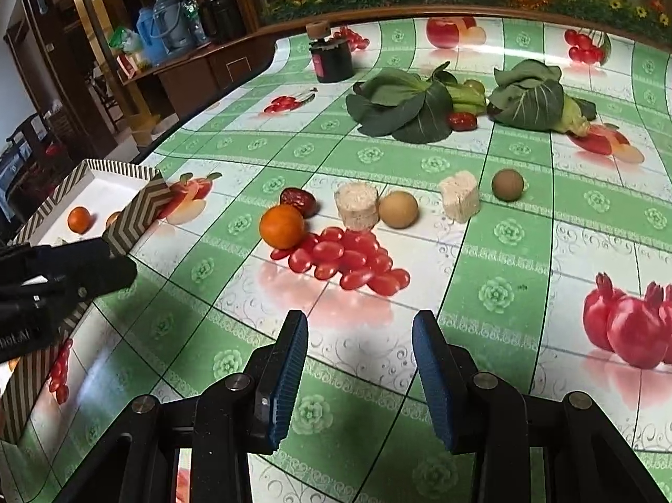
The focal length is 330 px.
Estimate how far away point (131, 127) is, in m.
1.875
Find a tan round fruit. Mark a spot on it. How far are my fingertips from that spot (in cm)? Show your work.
Where the fingertips would meet: pixel (357, 327), depth ≈ 12.9 cm
Tan round fruit: pixel (397, 209), depth ≈ 20.1 cm
Forward = object depth - fingertip depth = 20.1 - 12.9 = 7.2 cm
Right of the fingertips ≈ 2.6 cm
Down from the fingertips ≈ -5.5 cm
Straight-line distance = sqrt(forward^2 + right^2 + down^2) = sqrt(7.2^2 + 2.6^2 + (-5.5)^2) = 9.4 cm
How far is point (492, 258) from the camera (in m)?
0.184
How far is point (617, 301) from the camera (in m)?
0.144
